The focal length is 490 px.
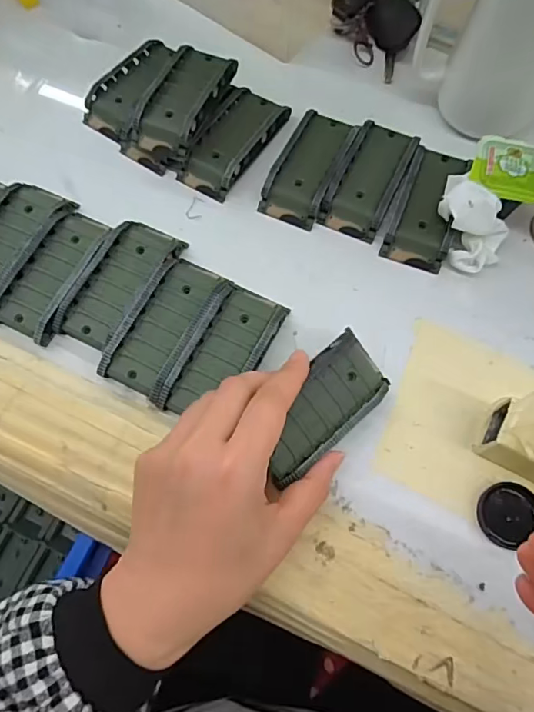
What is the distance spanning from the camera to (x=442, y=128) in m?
0.382

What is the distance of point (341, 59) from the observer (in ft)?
1.364

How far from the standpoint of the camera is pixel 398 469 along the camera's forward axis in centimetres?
29.4

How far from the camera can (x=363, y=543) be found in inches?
10.93

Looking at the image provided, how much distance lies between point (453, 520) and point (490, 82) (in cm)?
30.0

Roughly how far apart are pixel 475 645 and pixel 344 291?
221 mm

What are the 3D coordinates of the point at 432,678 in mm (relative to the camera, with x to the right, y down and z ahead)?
(85, 166, 253)

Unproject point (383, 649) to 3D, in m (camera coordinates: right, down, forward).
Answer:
(0.062, 0.155, 0.259)

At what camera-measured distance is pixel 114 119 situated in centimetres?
38.4

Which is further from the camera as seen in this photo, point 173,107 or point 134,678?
point 173,107

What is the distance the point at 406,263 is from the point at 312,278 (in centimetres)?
6.7

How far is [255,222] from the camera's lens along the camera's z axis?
35.9 cm

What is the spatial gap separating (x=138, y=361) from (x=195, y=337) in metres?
0.039

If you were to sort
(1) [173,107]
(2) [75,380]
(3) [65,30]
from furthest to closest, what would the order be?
(3) [65,30] > (1) [173,107] > (2) [75,380]

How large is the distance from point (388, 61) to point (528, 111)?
12.4cm

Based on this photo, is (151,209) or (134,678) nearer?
(134,678)

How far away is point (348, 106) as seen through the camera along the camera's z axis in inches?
15.73

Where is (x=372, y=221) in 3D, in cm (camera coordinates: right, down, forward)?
(7.4, -9.4, 34.5)

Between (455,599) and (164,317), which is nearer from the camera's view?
(455,599)

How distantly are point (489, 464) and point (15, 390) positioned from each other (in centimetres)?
29.1

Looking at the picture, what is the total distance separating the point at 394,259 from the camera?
344 mm

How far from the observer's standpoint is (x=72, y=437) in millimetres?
292

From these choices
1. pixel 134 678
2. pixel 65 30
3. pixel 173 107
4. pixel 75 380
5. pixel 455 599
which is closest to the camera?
pixel 134 678
